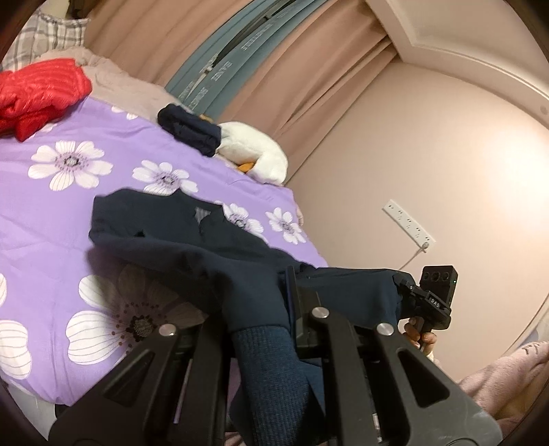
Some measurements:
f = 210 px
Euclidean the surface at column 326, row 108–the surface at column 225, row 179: 1.275 metres
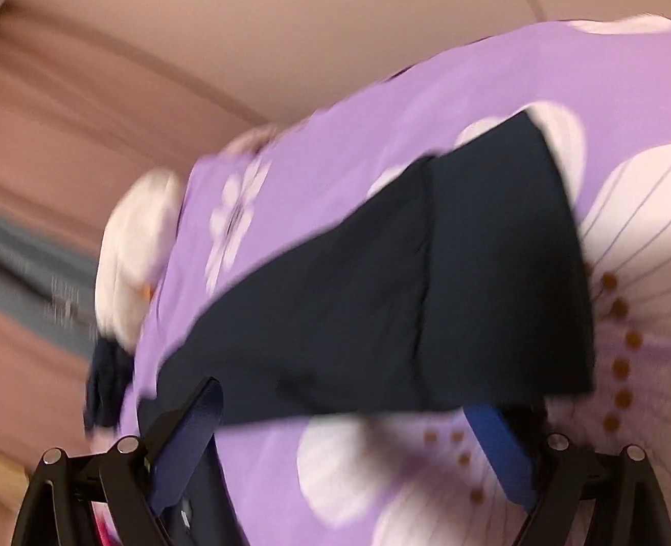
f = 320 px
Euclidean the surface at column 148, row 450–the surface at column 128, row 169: 1.448 metres
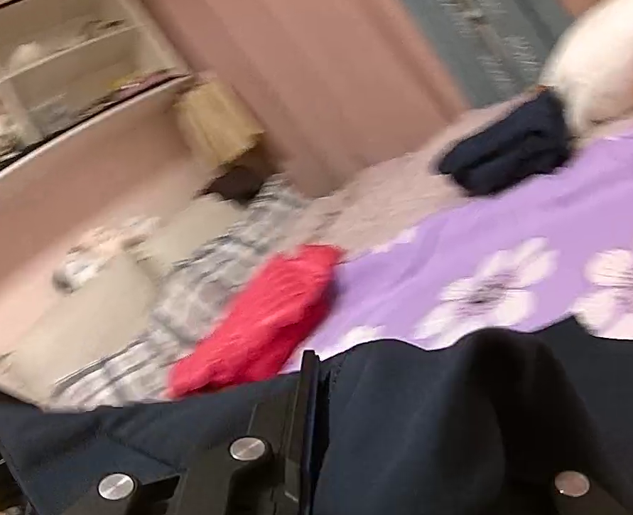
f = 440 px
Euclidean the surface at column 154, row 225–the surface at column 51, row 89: 0.863 metres
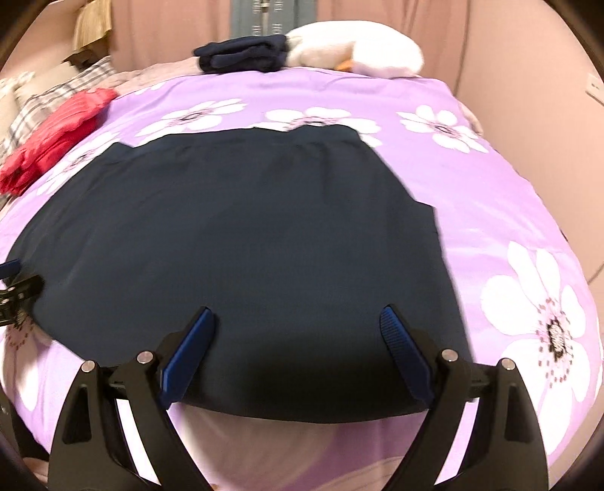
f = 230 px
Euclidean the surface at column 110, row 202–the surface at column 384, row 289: 0.284 metres
